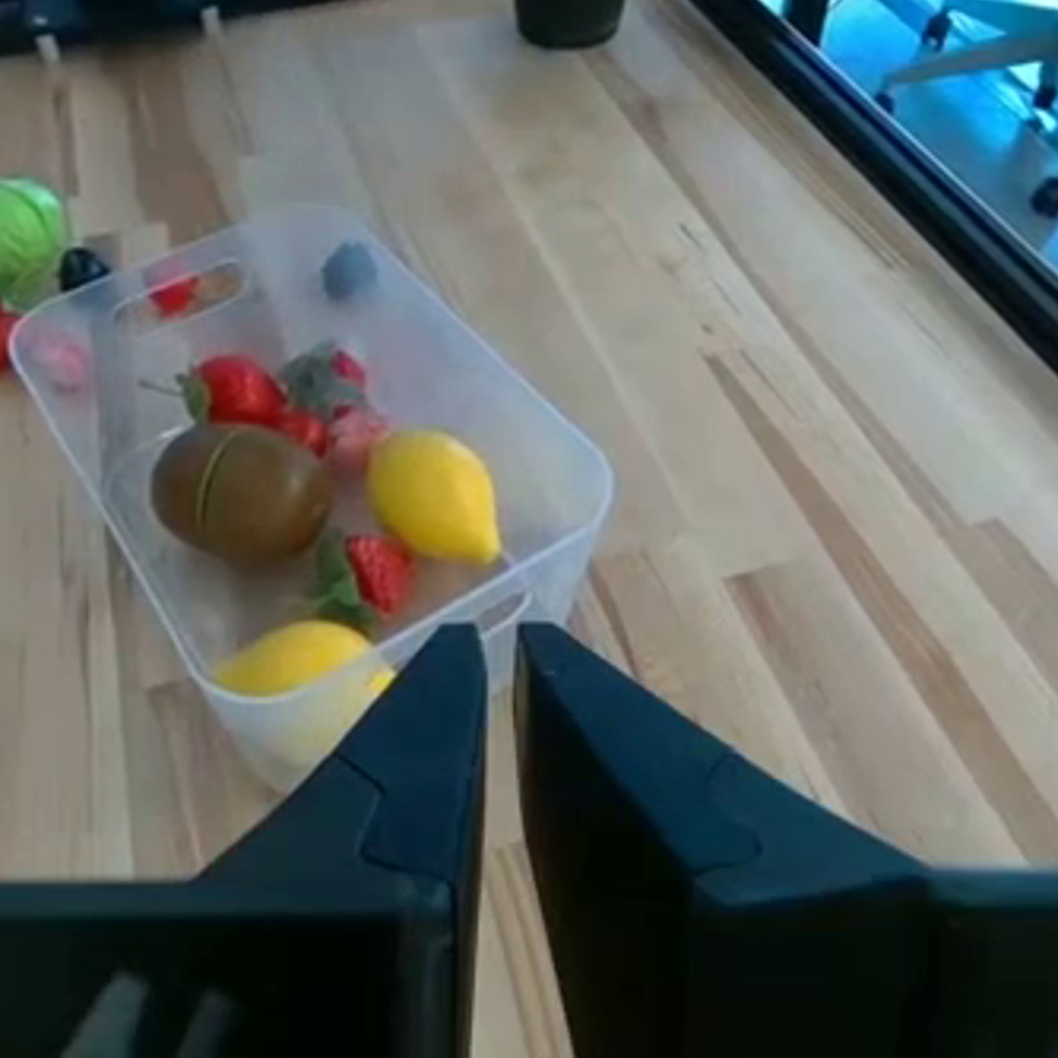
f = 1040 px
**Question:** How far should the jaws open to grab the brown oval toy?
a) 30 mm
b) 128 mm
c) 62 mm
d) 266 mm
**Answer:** c)

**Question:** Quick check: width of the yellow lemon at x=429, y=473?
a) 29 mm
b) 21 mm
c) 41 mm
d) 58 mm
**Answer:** c)

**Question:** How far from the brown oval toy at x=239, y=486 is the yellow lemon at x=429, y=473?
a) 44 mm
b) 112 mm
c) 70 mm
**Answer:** c)

